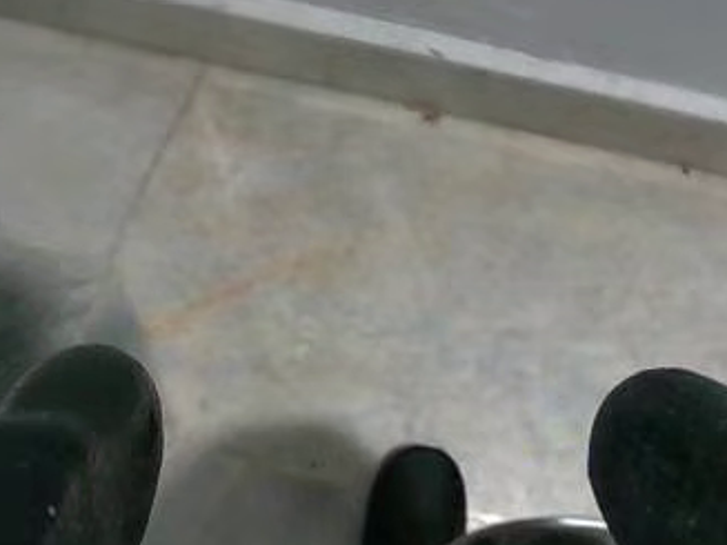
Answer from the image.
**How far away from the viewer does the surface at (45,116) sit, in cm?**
69.7 cm

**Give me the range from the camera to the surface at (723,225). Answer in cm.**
70.2 cm

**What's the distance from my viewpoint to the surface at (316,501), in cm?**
64.1 cm

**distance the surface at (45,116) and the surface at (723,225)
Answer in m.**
0.527 m

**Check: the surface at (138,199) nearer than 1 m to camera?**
yes

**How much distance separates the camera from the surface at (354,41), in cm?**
63.0 cm

